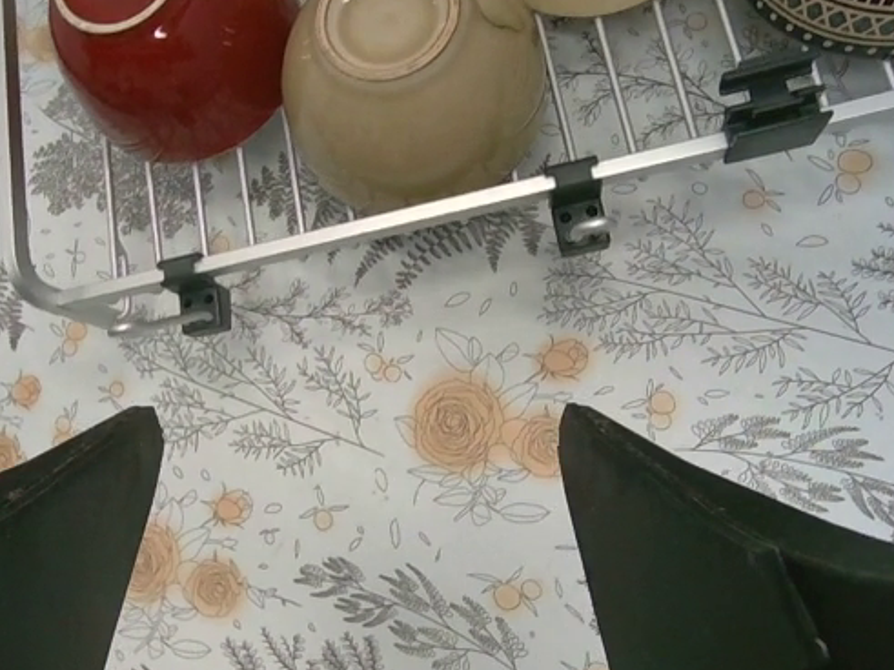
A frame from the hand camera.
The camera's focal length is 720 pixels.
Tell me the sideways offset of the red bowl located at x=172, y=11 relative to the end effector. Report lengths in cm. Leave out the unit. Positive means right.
-7.6

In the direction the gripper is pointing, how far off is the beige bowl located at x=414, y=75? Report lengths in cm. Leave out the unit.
14.7

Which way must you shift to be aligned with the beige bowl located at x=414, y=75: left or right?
right

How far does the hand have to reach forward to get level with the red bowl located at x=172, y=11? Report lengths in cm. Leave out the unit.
19.8

